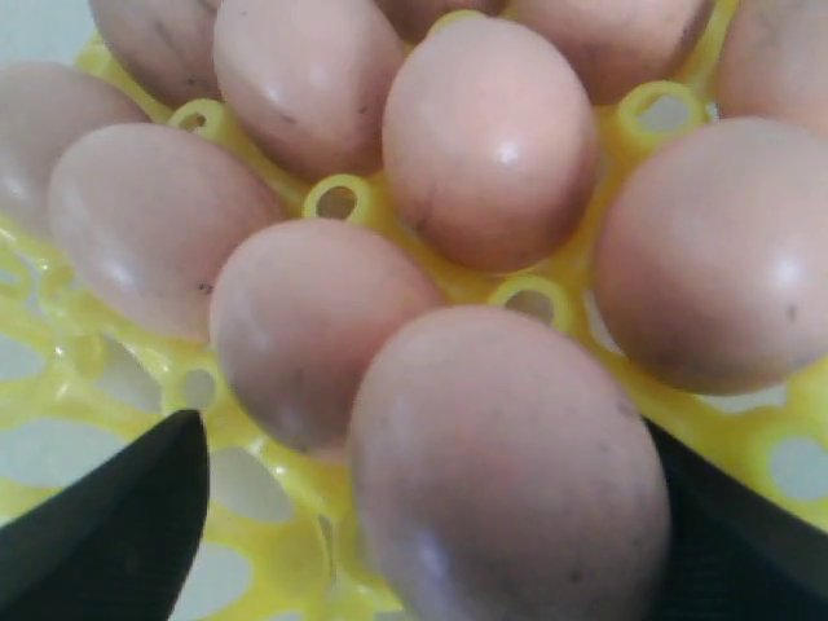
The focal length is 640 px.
- jaw alignment to the tray near (260, 480): left: 0.032 m; down: 0.015 m
- the tray near (260, 480) distance along gripper axis: 0.012 m
